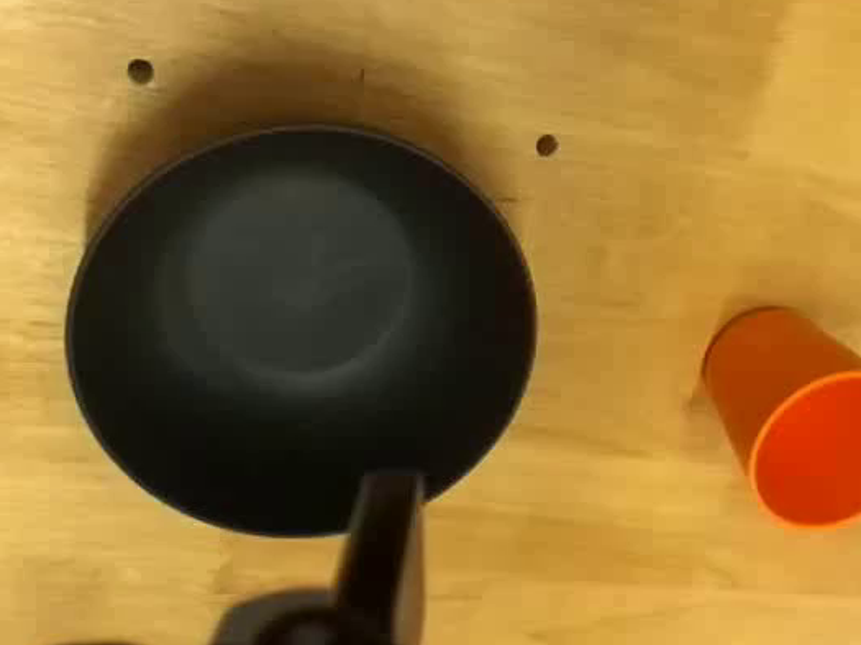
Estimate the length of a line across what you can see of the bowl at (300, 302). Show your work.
True size: about 17.6 cm
Edges: (84, 416), (516, 243)
Size in the image = sqrt((516 - 84)^2 + (416 - 243)^2) = 465 px
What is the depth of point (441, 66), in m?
0.476
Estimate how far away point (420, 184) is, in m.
0.463
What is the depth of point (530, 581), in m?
0.609
